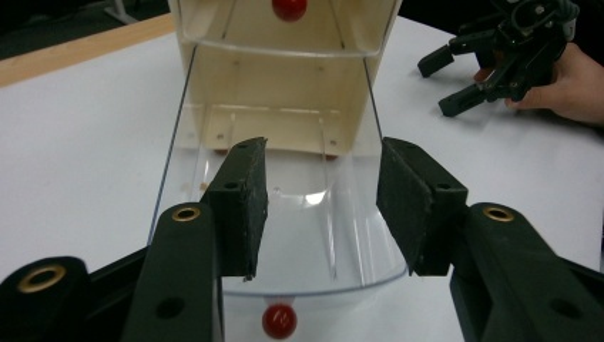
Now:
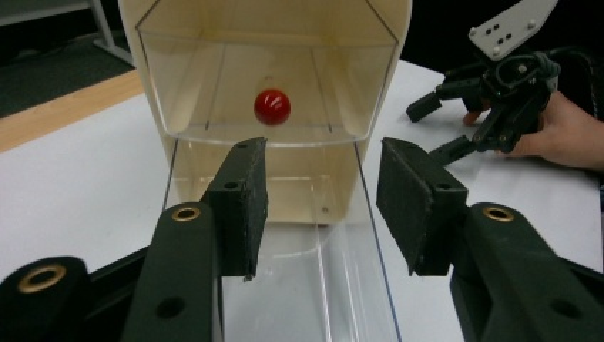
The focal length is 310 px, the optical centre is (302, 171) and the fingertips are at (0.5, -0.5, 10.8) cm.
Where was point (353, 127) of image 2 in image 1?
[365, 44]
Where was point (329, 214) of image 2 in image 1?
[337, 146]
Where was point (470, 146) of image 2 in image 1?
[480, 94]
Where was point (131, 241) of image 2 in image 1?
[140, 171]
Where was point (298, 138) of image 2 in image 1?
[311, 48]
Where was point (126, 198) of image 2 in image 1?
[137, 128]
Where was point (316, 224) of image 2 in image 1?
[325, 155]
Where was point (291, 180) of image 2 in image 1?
[300, 113]
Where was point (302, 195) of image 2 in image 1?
[311, 129]
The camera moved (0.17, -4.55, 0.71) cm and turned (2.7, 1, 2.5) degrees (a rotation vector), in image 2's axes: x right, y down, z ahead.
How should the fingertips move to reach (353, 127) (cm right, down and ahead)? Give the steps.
Same point in image 1: (365, 44)
Lens distortion: small
Corrected for the turn = (365, 44) rotated by (-2.7, -1, -2.5) degrees = (353, 59)
Disparity in y = 59 - 127 = -68 px
Pixels from centre = 59 - 171 = -112 px
Depth = (focal length * move down - pixels from centre * move ahead) / disparity = (310 * (-4.55) - (-112) * 0.71) / (-68) = (-1410.5 - (-79.52)) / (-68) = -1330.98 / (-68) = 19.6 cm
Right of the camera = (x - centre x) * depth / focal length = (353 - 302) * 19.6 / 310 = 3.2 cm
Down from the camera = (y - centre y) * depth / focal length = (127 - 171) * 19.6 / 310 = -2.8 cm
From the fingertips = (right, down, depth) - fingertips = (3.2, -2.8, 19.6) - (0.5, -0.5, 10.8) = (2.7, -2.3, 8.8) cm
Between the fingers? no
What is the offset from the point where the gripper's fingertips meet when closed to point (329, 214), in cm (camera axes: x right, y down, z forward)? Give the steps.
Same point in image 1: (337, 146)
Lens distortion: small
Corrected for the turn = (337, 146) rotated by (-2.7, -1, -2.5) degrees = (331, 159)
Disparity in y = 159 - 214 = -55 px
Pixels from centre = 159 - 171 = -12 px
Depth = (focal length * move down - pixels from centre * move ahead) / disparity = (310 * (-4.55) - (-12) * 0.71) / (-55) = (-1410.5 - (-8.52)) / (-55) = -1401.98 / (-55) = 25.5 cm
Right of the camera = (x - centre x) * depth / focal length = (329 - 302) * 25.5 / 310 = 2.2 cm
Down from the camera = (y - centre y) * depth / focal length = (214 - 171) * 25.5 / 310 = 3.5 cm
From the fingertips = (right, down, depth) - fingertips = (2.2, 3.5, 25.5) - (0.5, -0.5, 10.8) = (1.7, 4.0, 14.7) cm
Between the fingers? no
